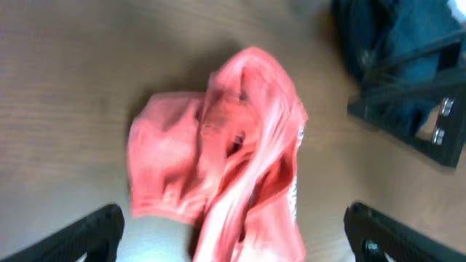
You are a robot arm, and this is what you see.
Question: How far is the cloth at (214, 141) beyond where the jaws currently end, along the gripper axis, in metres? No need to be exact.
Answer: Approximately 0.14 metres.

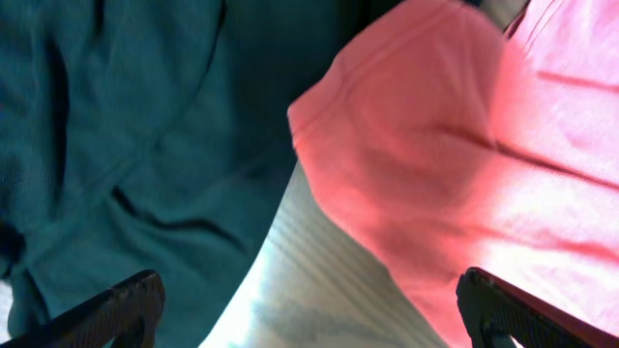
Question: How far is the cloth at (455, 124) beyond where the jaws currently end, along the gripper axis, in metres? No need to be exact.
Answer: Approximately 0.13 metres.

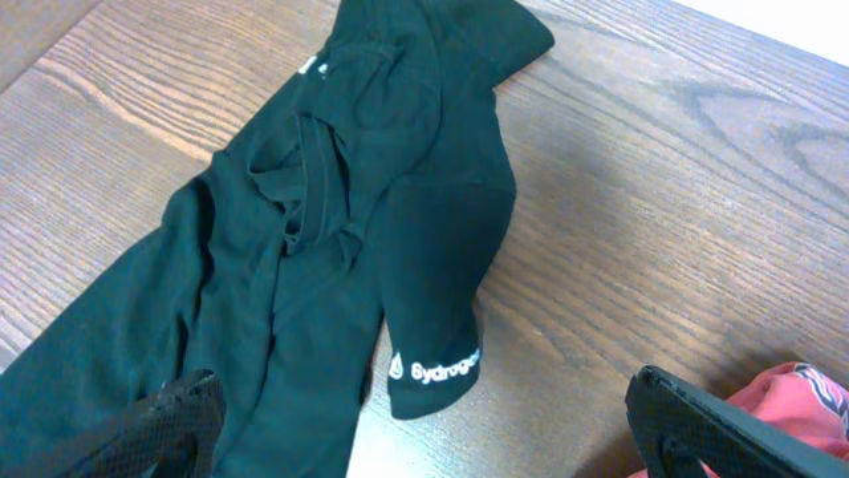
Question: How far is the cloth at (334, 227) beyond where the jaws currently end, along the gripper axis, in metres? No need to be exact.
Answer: Approximately 0.20 metres.

